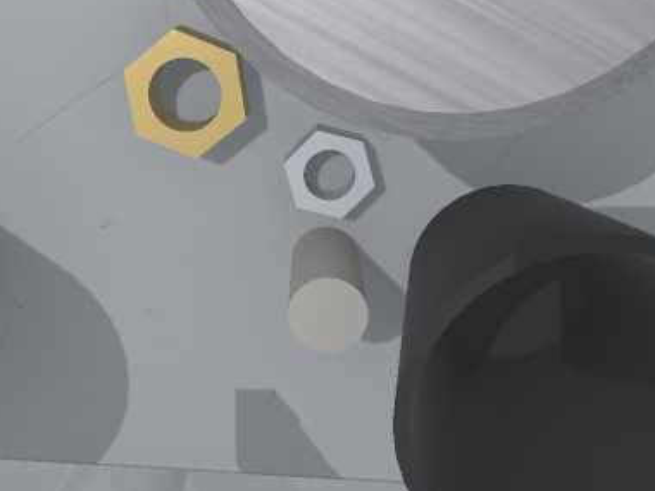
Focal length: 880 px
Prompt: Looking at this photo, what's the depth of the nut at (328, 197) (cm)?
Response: 21.4 centimeters

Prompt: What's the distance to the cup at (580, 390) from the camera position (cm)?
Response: 21.0 centimeters

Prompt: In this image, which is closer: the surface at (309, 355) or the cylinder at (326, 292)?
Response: the cylinder at (326, 292)

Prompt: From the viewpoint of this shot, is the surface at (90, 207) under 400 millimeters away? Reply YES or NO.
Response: YES

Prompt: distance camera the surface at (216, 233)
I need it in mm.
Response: 224 millimeters

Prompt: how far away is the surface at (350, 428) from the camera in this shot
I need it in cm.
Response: 24.1 centimeters

